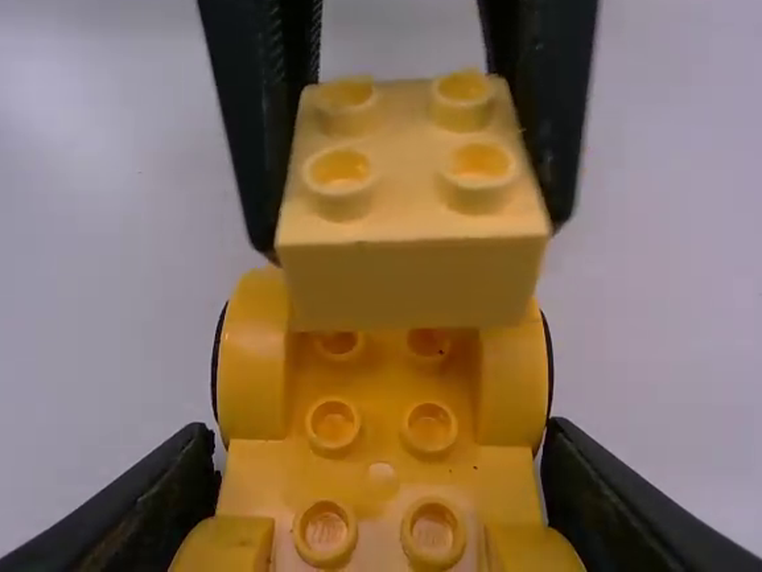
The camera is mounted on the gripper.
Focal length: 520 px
* **the pale brick grasp width:** 3.3 cm
* **the pale brick depth from viewpoint:** 6.7 cm
